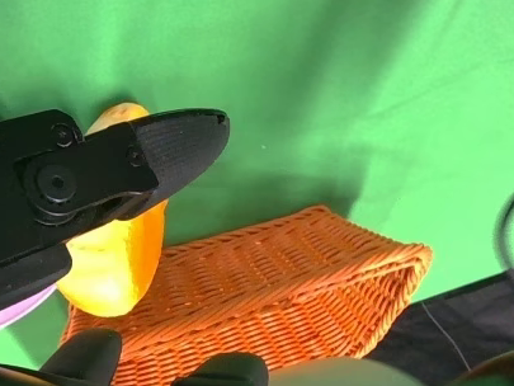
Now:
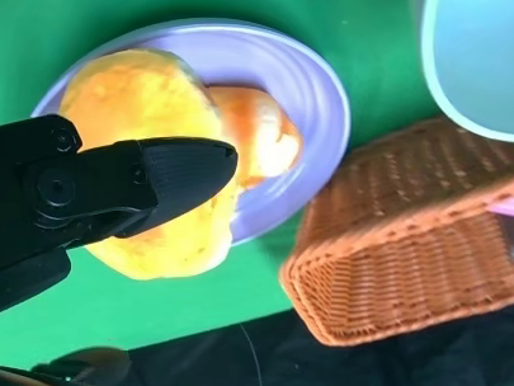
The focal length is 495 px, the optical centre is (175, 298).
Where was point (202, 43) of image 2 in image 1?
out of view
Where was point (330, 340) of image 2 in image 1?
out of view
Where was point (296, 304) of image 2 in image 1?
out of view
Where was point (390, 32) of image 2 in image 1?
hidden
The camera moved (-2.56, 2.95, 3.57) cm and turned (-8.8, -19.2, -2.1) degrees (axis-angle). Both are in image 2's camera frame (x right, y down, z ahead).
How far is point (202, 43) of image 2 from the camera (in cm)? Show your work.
In image 1: out of view, so can't triangulate
Depth by eye ≈ 24.4 cm
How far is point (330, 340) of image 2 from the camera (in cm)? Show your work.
In image 1: out of view, so can't triangulate
Depth by eye ≈ 41.0 cm
